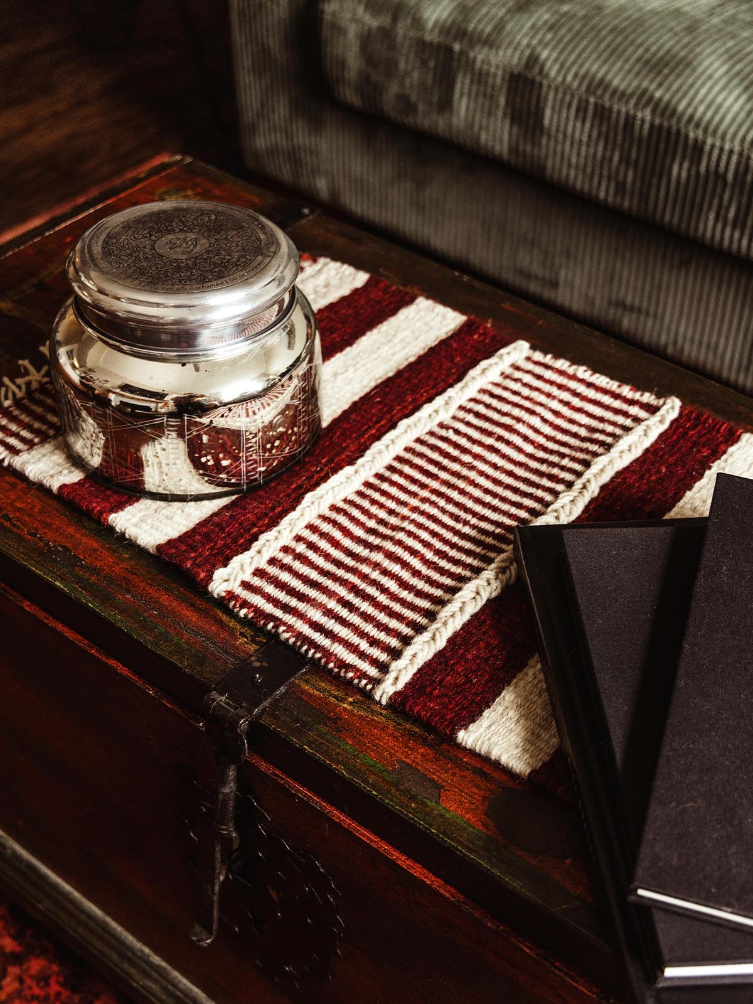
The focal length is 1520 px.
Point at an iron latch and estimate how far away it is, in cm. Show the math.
Pixel: (230, 755)
Opposite edges: (194, 939), (266, 644)
Size in pixels = sqrt((266 - 194)^2 + (939 - 644)^2) = 304 px
Physical size ≈ 11.7 cm
Depth = focal length * physical size / size in pixels = 1520 * 11.7 / 304 = 58.5 cm
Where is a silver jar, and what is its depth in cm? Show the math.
Pixel: (187, 351)
Opposite edges: (177, 202), (195, 497)
Size in pixels = sqrt((195 - 177)^2 + (497 - 202)^2) = 296 px
Physical size ≈ 12.1 cm
Depth = focal length * physical size / size in pixels = 1520 * 12.1 / 296 = 62.1 cm
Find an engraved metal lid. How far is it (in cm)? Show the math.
Pixel: (181, 276)
Opposite edges: (70, 282), (297, 270)
Size in pixels = sqrt((297 - 70)^2 + (282 - 270)^2) = 227 px
Physical size ≈ 9.1 cm
Depth = focal length * physical size / size in pixels = 1520 * 9.1 / 227 = 60.9 cm
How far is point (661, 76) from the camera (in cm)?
83.9
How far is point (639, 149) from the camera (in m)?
0.851
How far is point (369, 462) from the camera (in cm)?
67.2
